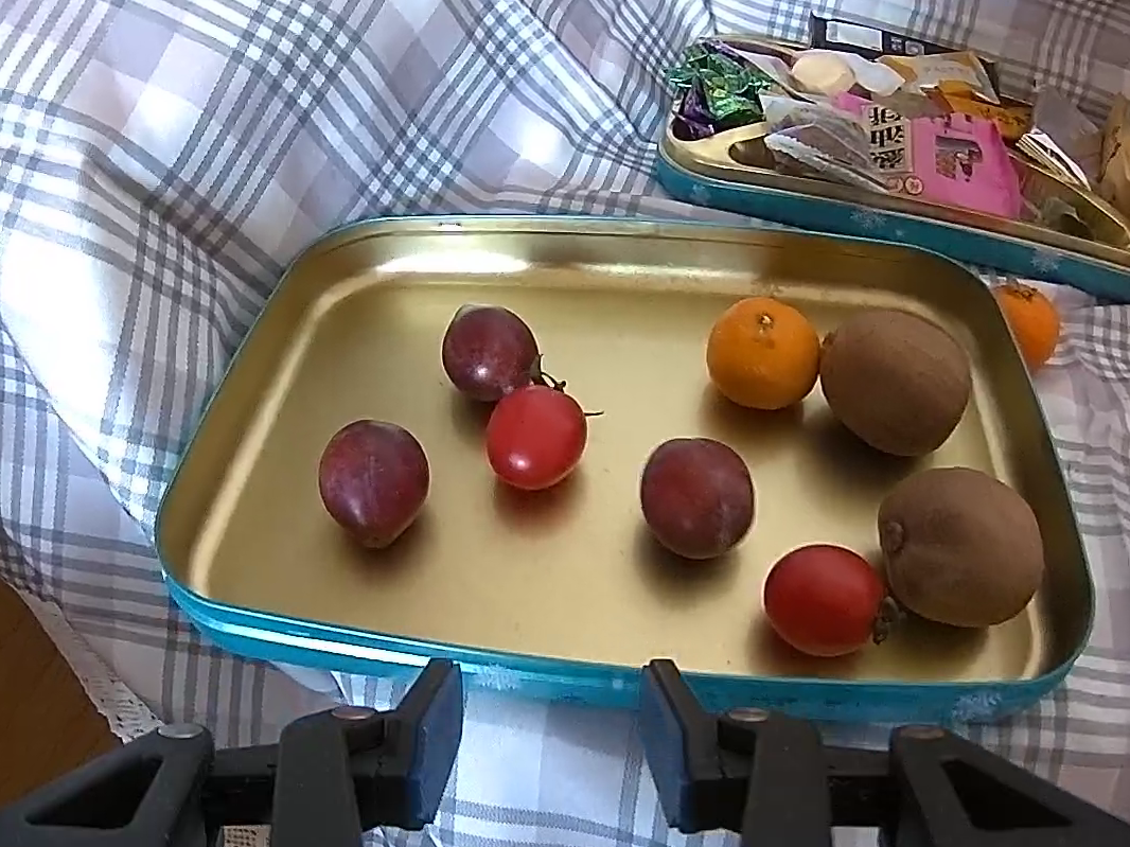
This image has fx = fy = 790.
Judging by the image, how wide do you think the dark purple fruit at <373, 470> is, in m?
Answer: I'd put it at 0.038 m.
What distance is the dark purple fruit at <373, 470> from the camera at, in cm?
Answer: About 25.2 cm.
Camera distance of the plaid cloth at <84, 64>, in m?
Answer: Looks like 0.217 m.
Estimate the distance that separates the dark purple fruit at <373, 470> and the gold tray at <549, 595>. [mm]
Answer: Close to 70 mm.
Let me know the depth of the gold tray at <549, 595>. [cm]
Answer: It's about 25.8 cm away.
